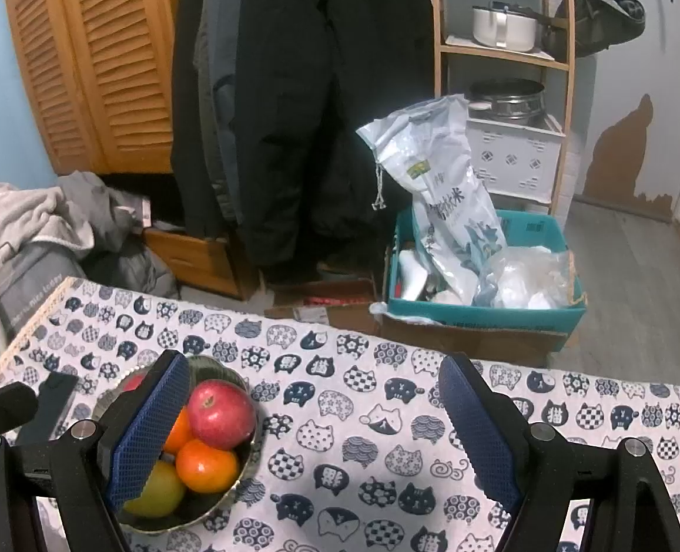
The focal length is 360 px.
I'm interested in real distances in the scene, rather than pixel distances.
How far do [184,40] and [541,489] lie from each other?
765mm

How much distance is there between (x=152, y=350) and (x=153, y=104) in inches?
22.26

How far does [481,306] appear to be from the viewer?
57.9cm

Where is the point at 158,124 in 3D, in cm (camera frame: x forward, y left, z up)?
(72.4, 42.4, 35.7)

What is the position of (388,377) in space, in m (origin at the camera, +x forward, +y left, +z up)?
(0.436, -0.061, -0.125)

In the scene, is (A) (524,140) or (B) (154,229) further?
(B) (154,229)

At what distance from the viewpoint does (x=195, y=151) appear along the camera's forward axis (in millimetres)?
649

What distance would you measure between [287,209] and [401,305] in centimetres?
27.3

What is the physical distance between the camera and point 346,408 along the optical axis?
40.2 centimetres

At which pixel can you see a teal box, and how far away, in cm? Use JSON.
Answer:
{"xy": [485, 316], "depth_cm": 54.4}

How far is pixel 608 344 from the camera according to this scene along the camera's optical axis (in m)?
0.845

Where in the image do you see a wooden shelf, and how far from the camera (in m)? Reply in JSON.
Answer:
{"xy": [500, 52], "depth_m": 0.571}

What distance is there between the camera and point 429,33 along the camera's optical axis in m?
0.672

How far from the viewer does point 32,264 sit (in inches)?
20.89

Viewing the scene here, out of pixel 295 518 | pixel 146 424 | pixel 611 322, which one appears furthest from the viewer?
pixel 611 322

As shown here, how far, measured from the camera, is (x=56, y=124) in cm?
82.4

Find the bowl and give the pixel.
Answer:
(245, 475)

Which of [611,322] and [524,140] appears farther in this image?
[611,322]

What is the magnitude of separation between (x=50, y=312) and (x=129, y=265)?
0.411 m

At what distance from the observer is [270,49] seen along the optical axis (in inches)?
19.26
